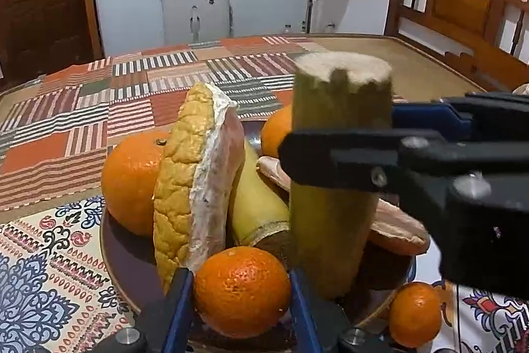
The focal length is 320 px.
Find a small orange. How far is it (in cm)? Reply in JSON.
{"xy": [242, 292], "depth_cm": 10.2}
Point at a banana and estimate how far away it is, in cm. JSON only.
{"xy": [254, 205], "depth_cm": 16.4}
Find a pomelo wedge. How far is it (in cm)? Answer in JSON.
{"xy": [192, 179], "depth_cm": 12.9}
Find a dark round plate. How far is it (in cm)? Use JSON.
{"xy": [120, 261], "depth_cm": 16.1}
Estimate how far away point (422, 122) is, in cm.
10.8
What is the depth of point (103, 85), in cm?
85.0
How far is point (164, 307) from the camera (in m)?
0.090
